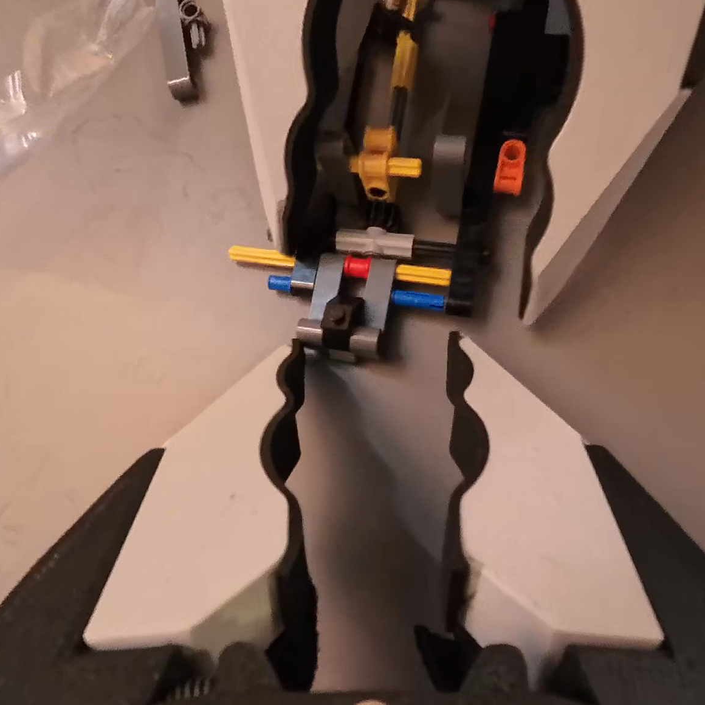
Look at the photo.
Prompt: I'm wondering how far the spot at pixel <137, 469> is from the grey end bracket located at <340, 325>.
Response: Straight line: 7.1 centimetres.

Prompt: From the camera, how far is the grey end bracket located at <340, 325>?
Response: I'd estimate 14.3 centimetres.

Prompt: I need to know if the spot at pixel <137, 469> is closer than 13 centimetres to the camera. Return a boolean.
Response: true

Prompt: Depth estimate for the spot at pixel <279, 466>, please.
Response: It's about 10.0 centimetres away.

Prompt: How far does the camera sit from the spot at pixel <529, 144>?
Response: Looks like 16.3 centimetres.

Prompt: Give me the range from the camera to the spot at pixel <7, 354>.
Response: Somewhere near 17.1 centimetres.

